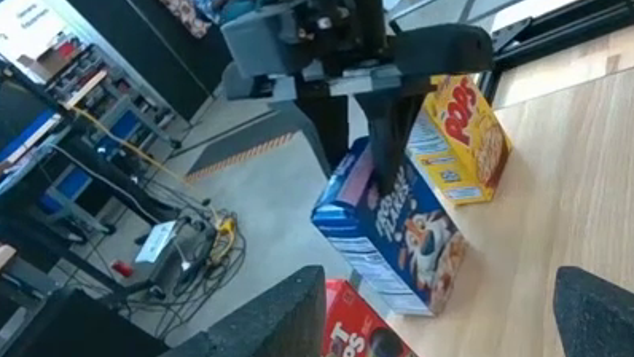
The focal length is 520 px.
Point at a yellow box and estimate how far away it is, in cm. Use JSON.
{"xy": [459, 142], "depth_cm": 41.3}
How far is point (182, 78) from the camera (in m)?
5.13
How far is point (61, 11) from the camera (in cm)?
457.9
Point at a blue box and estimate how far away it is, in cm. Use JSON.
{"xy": [392, 231], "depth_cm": 35.6}
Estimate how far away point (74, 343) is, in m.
2.03
